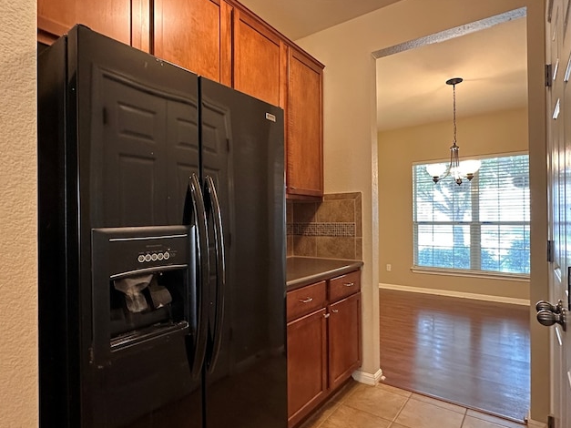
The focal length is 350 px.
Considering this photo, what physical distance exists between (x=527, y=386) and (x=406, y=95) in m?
3.18

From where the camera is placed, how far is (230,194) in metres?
1.31

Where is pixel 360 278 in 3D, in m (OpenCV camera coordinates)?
(0.55, 0.47, 2.57)

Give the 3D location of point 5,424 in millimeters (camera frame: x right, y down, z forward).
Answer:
(-482, 362, 603)

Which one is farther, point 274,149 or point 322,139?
point 322,139

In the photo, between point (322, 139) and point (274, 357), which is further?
point (322, 139)

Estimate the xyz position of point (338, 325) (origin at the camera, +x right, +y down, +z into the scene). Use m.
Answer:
(0.34, 0.72, 2.28)

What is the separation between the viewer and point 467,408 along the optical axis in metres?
2.21

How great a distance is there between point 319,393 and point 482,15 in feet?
8.09

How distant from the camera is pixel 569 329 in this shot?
34.1 inches

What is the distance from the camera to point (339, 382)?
2.27 meters

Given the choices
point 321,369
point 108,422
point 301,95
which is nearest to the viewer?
point 108,422

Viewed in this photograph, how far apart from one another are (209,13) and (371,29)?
4.17 feet

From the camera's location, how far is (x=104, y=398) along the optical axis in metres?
0.94

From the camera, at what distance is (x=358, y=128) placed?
2.59 meters

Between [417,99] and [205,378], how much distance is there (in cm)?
423

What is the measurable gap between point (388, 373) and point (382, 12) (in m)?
2.66

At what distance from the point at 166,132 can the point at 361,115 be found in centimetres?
181

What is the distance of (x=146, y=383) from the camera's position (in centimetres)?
103

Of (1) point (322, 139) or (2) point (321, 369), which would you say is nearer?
(2) point (321, 369)

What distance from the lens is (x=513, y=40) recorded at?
2.94 m

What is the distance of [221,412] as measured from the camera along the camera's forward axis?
1.26 meters

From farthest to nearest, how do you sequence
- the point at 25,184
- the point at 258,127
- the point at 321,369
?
the point at 321,369, the point at 258,127, the point at 25,184
